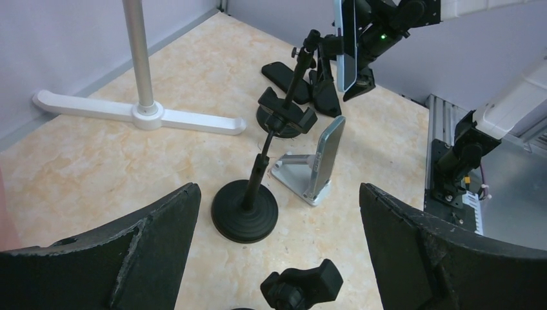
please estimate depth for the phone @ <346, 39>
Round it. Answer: 17 in
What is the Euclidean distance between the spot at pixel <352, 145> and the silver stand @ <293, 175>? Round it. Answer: 7 in
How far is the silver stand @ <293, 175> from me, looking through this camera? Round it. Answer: 21 in
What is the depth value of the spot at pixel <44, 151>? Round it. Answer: 18 in
